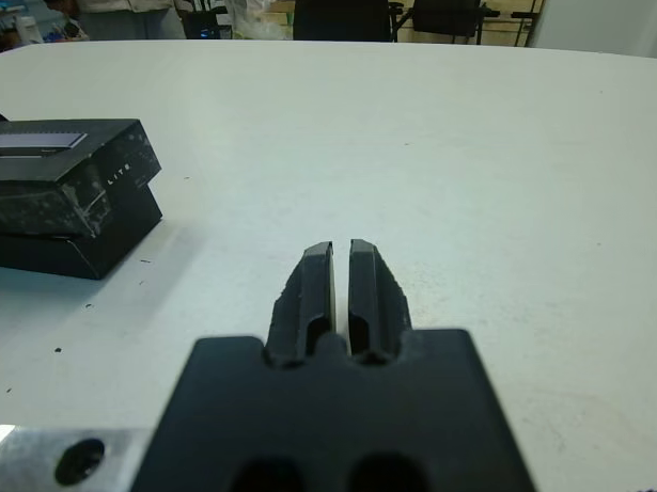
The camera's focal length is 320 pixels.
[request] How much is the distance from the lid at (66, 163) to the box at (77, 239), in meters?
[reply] 0.029 m
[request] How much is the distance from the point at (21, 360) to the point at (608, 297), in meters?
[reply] 0.215 m
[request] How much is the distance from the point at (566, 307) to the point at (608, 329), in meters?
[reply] 0.014 m
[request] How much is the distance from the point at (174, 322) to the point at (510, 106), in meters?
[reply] 0.327 m
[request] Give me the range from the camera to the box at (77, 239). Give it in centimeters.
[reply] 12.7 cm
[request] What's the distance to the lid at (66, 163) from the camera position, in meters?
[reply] 0.119 m
